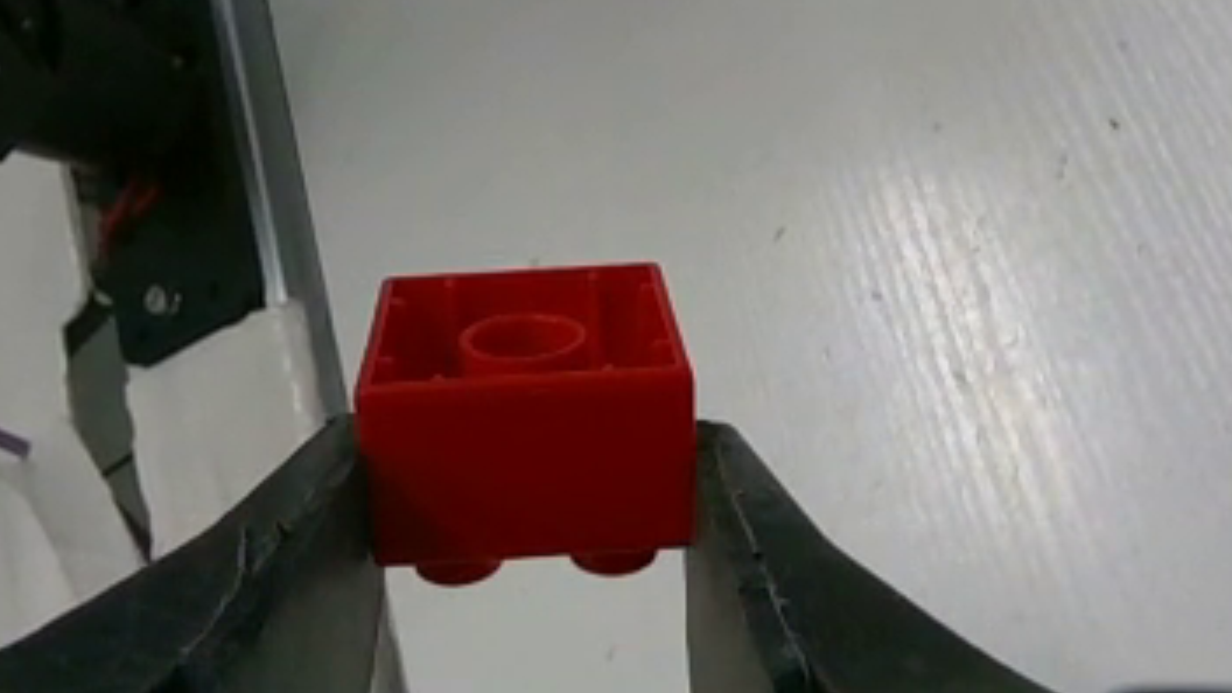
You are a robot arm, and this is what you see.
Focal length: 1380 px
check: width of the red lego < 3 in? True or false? True
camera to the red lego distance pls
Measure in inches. ~5.1 in
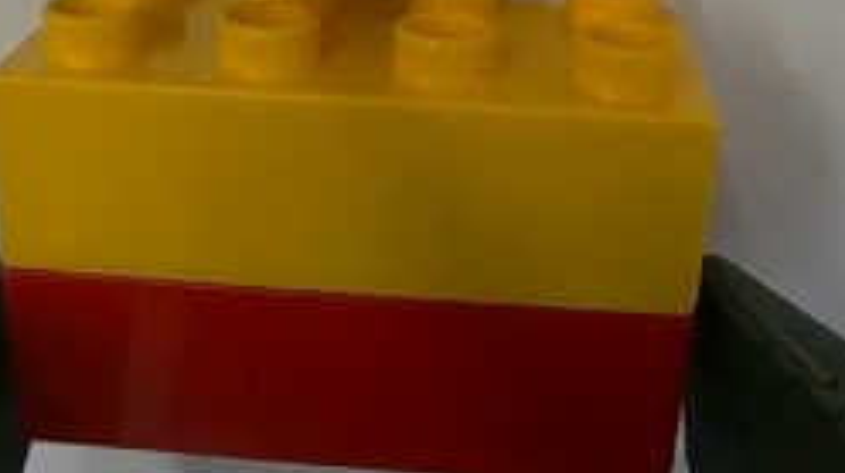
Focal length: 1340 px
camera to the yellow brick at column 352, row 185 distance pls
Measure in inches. ~4.6 in
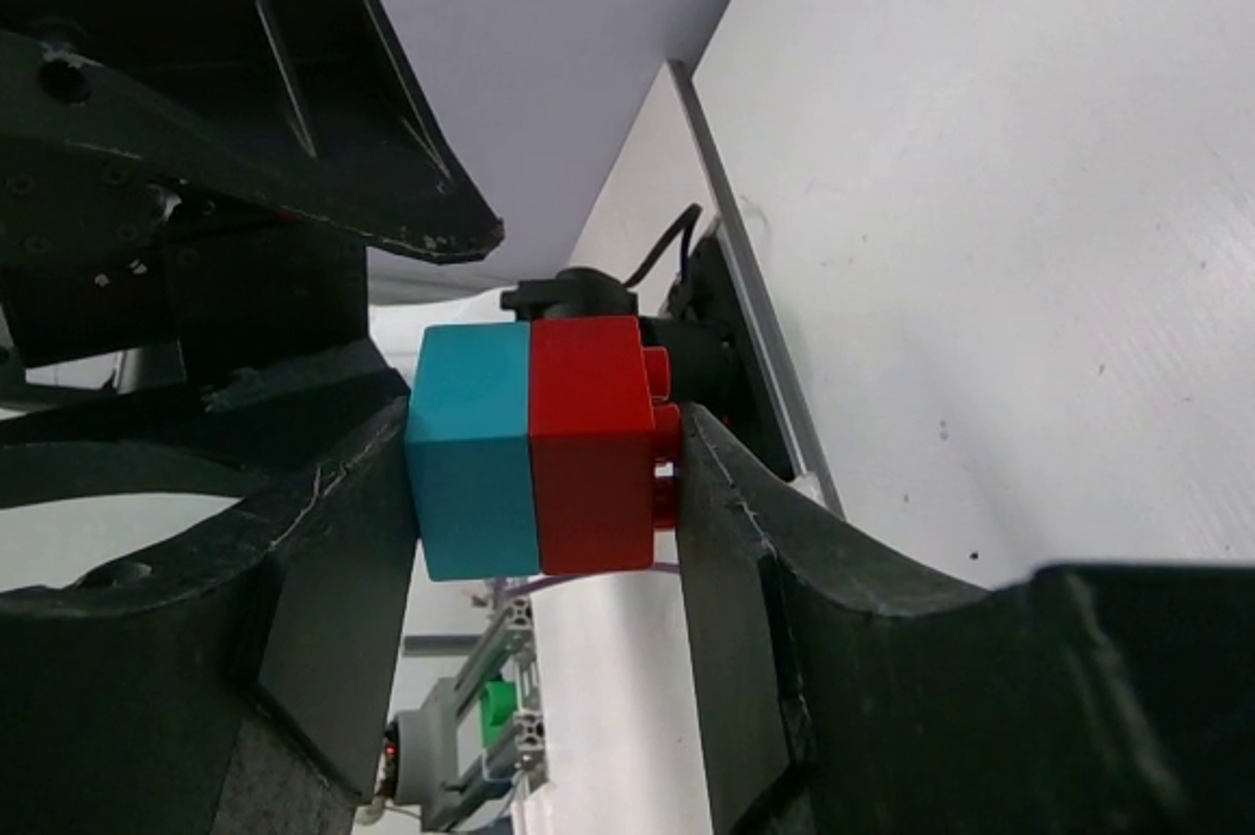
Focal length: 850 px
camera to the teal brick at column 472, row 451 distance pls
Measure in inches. ~5.0 in
